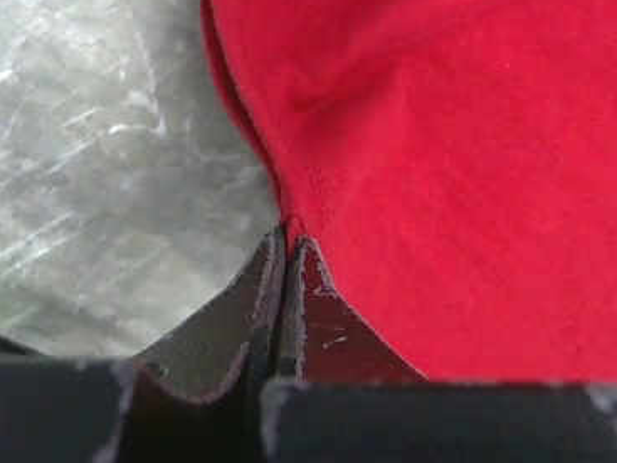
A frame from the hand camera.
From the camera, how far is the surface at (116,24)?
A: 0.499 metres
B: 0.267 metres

B

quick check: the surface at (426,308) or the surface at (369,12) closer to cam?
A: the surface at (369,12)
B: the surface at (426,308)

A

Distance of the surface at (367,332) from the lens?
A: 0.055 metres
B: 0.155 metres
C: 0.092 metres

C

